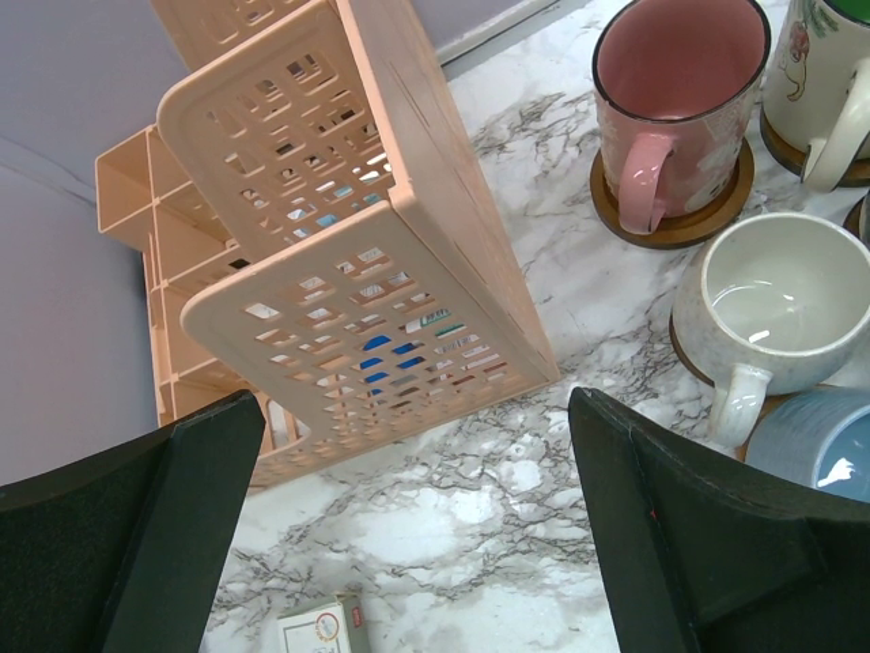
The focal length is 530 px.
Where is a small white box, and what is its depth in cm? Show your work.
Position in the image: (320, 629)
Endpoints: (276, 623), (366, 623)
Size in the image = 366 - 276 = 90 px
Actual size ≈ 6.2 cm
Distance from the camera = focal length * actual size / size in the image = 530 * 6.2 / 90 = 36.5 cm
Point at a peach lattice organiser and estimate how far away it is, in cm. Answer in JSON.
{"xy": [354, 231], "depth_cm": 14.3}
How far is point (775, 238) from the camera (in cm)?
29.1
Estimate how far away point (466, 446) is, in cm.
39.4
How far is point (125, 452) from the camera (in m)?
0.095
